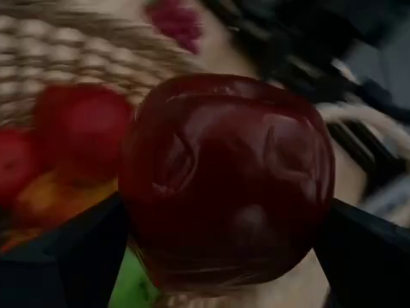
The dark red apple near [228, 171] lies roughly 1.4 inches from the fingertips.
